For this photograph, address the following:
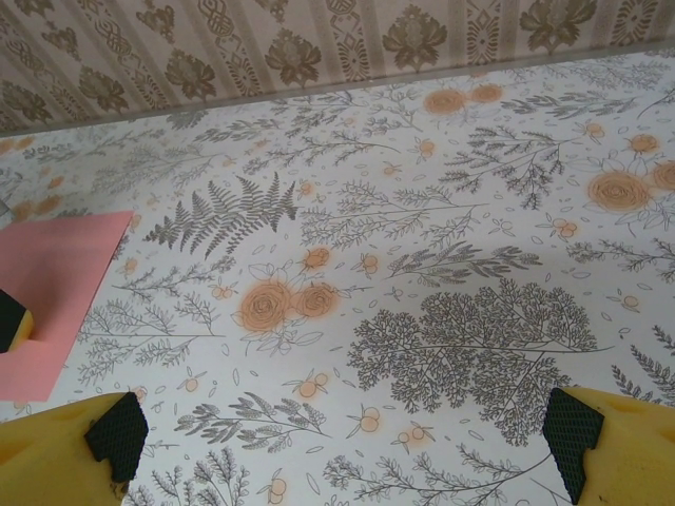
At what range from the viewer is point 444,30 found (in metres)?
0.432

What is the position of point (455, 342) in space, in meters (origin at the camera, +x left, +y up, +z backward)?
(-0.076, -0.059, -0.273)

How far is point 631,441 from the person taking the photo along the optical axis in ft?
0.223

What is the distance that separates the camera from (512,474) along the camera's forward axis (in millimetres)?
224

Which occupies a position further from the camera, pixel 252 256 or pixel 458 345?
pixel 252 256

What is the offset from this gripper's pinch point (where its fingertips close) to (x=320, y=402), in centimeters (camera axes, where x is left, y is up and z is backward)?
(1.5, -6.3, -17.8)

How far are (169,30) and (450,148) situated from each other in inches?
14.08

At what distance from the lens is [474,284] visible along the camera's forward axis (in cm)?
29.3

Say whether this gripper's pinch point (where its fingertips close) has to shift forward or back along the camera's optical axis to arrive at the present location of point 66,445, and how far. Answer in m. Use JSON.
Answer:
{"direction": "back", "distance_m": 0.023}

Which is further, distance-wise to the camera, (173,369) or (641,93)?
(641,93)

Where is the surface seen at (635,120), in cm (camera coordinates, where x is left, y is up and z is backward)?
(-24.7, 11.1, -34.1)

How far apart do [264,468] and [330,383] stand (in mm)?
66

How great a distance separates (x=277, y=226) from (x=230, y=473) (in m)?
0.198

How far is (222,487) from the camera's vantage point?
256 mm

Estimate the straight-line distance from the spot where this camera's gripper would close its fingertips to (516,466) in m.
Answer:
0.183

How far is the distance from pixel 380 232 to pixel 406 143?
105 millimetres

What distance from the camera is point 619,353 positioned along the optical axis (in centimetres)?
24.5

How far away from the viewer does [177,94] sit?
54.9 centimetres

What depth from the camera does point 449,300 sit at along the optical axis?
0.952 ft

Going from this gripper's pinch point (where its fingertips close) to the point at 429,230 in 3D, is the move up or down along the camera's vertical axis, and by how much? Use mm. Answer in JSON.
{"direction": "up", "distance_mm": 53}

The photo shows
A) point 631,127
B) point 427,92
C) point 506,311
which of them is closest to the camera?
point 506,311

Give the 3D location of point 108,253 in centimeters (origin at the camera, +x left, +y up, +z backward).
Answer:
(23.0, -0.1, -40.4)

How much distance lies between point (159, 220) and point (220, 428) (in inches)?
8.90

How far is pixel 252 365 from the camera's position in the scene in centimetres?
29.8

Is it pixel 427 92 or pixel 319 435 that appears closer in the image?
pixel 319 435

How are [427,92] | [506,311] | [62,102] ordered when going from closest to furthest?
1. [506,311]
2. [427,92]
3. [62,102]

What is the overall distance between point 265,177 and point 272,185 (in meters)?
0.015
